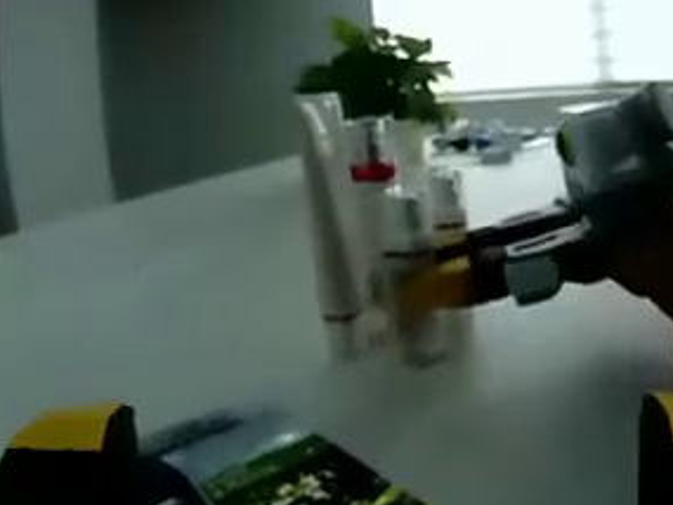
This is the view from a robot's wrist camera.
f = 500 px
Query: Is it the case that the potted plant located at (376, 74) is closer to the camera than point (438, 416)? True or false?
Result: false
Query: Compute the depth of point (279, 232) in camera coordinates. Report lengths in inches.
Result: 28.7in, roughly.
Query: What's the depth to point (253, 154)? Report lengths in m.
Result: About 2.777m.
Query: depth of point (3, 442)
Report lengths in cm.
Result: About 26.0cm from the camera.
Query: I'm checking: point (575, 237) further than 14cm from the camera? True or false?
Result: true
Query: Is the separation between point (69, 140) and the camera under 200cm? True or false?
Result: false
